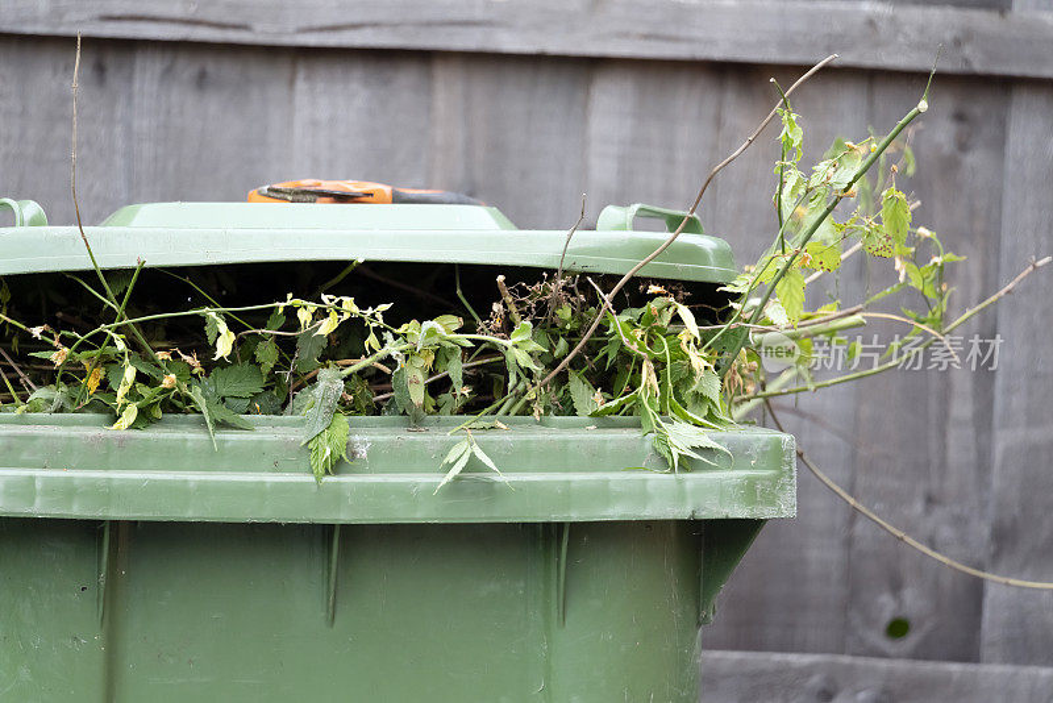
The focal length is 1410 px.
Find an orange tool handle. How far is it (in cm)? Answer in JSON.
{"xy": [352, 194], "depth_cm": 97.2}
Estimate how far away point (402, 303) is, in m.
0.910
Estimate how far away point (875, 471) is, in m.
1.277
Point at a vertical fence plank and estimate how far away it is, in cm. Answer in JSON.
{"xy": [929, 400], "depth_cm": 127.7}
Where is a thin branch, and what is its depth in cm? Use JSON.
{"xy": [683, 223], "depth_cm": 81.1}
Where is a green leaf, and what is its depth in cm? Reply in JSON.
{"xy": [323, 403], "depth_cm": 78.3}
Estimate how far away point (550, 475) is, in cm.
78.4
